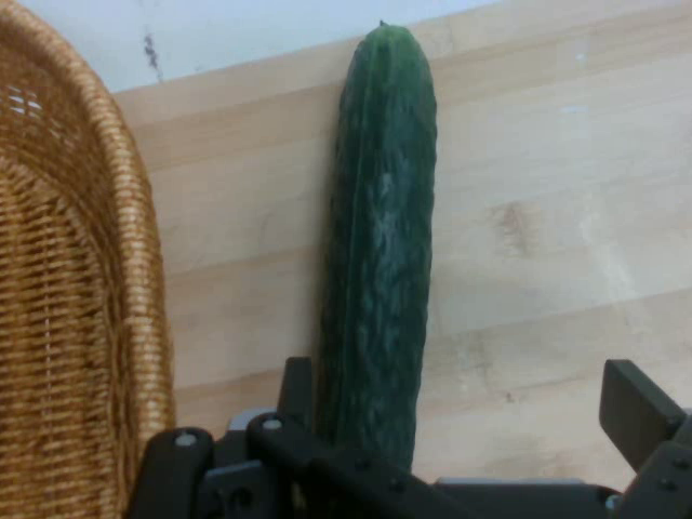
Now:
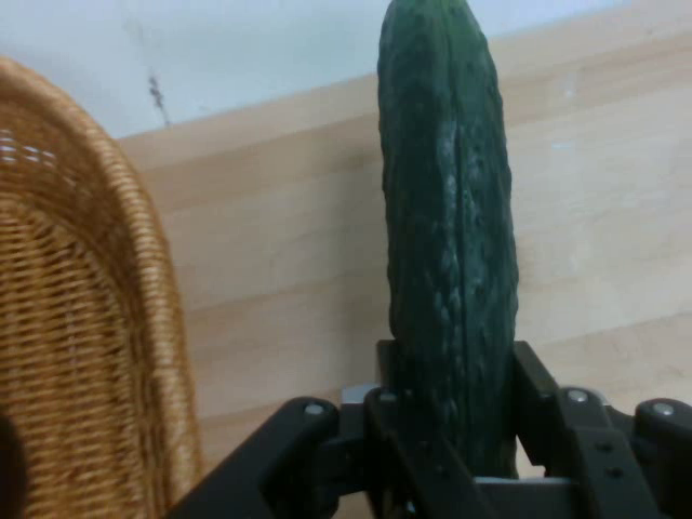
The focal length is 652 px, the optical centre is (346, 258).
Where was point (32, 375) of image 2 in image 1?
[3, 336]
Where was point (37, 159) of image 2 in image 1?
[22, 110]
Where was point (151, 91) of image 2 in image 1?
[146, 49]
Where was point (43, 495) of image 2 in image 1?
[7, 465]
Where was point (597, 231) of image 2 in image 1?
[608, 200]
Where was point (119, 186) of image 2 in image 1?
[100, 121]
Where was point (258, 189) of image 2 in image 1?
[251, 149]
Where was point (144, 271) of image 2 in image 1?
[122, 211]
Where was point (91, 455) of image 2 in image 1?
[59, 424]
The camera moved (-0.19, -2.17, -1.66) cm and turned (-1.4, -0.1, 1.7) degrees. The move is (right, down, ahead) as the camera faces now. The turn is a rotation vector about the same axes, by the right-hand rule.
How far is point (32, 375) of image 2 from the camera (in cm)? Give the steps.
Match in image 1: (3, 336)
Lens distortion: small
With the camera's turn undone = (3, 336) rotated by (1.4, 0.1, -1.7) degrees = (8, 330)
Parallax in y = 330 - 375 = -45 px
Pixels from centre = 330 - 258 = 72 px
Depth = (focal length × move down - pixels from centre × move ahead) / parallax = (652 × (-2.17) - 72 × (-1.66)) / (-45) = (-1414.84 - (-119.52)) / (-45) = -1295.32 / (-45) = 28.8 cm
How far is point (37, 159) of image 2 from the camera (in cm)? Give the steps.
Match in image 1: (22, 110)
Lens distortion: small
With the camera's turn undone = (22, 110) rotated by (1.4, 0.1, -1.7) degrees = (17, 103)
Parallax in y = 103 - 159 = -56 px
Pixels from centre = 103 - 258 = -155 px
Depth = (focal length × move down - pixels from centre × move ahead) / parallax = (652 × (-2.17) - (-155) × (-1.66)) / (-56) = (-1414.84 - 257.3) / (-56) = -1672.14 / (-56) = 29.9 cm
